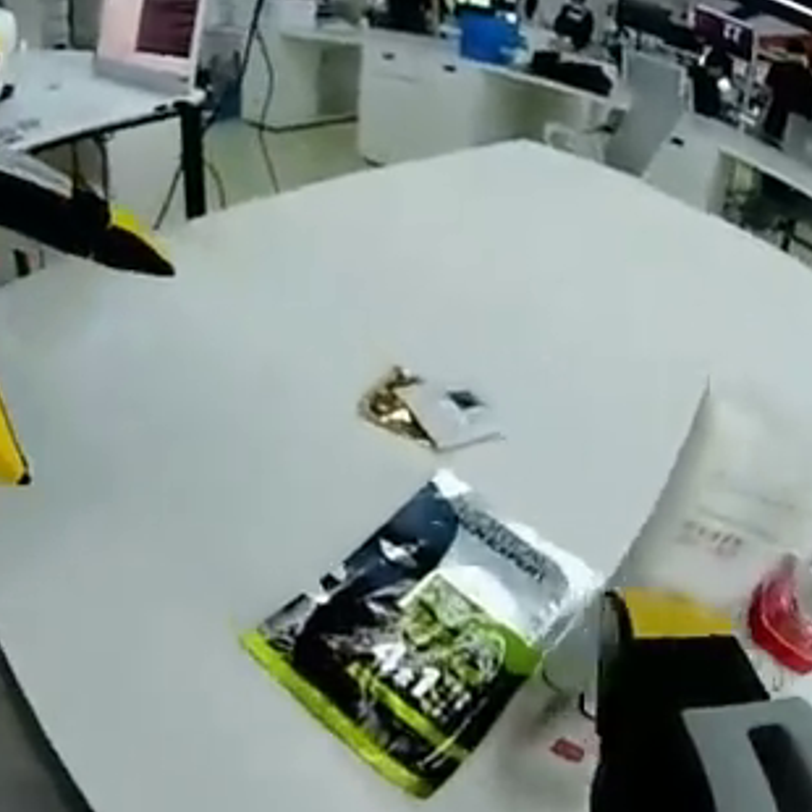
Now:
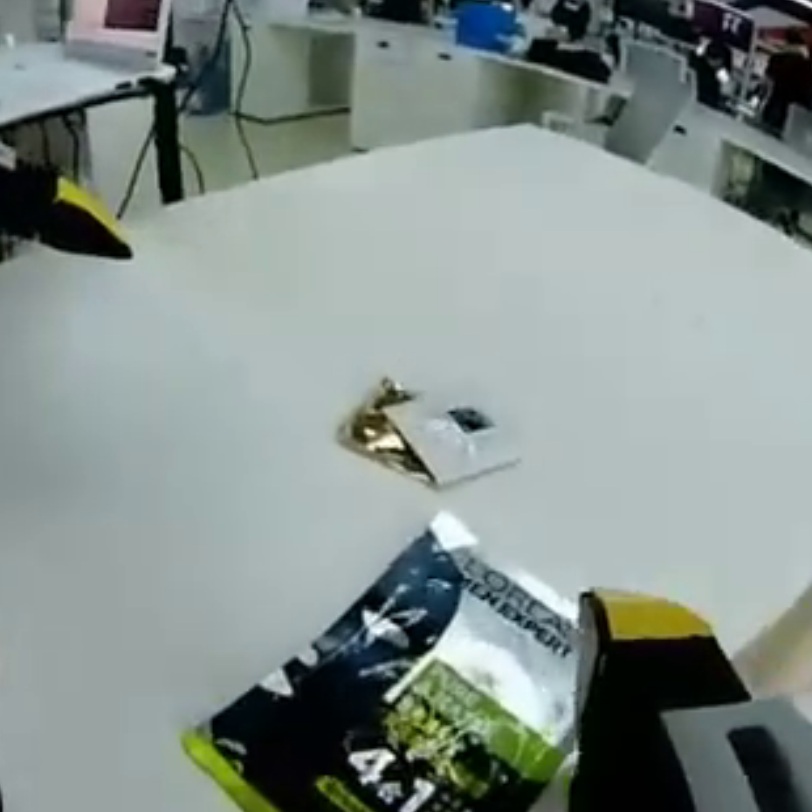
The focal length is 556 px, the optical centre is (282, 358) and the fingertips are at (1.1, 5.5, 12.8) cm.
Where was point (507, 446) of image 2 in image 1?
[495, 421]
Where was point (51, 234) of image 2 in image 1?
[104, 254]
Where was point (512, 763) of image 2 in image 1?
[499, 659]
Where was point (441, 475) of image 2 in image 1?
[441, 441]
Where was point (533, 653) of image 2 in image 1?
[514, 576]
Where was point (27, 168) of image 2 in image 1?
[82, 196]
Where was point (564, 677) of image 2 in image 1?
[540, 597]
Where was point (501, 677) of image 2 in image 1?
[489, 592]
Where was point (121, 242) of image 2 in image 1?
[165, 261]
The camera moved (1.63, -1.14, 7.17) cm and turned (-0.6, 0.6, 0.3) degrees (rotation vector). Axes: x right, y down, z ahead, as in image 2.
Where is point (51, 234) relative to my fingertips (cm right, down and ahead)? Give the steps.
In image 1: (104, 254)
Lens distortion: too large to triangulate
Estimated depth ≈ 22.8 cm
Right of the camera ≈ -10.3 cm
Down from the camera ≈ -5.5 cm
From the fingertips = (right, down, depth) − fingertips = (-10.3, -5.5, 22.8) − (1.1, 5.5, 12.8) = (-11.4, -11.0, 10.0) cm
Would the fingertips close on that exact spot? no
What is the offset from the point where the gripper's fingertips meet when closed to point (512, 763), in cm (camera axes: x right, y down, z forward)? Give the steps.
In image 1: (499, 659)
Lens distortion: too large to triangulate
Estimated depth ≈ 15.4 cm
Right of the camera ≈ 8.6 cm
Down from the camera ≈ 15.2 cm
From the fingertips = (right, down, depth) − fingertips = (8.6, 15.2, 15.4) − (1.1, 5.5, 12.8) = (7.5, 9.7, 2.6) cm
Would the fingertips close on that exact spot? no
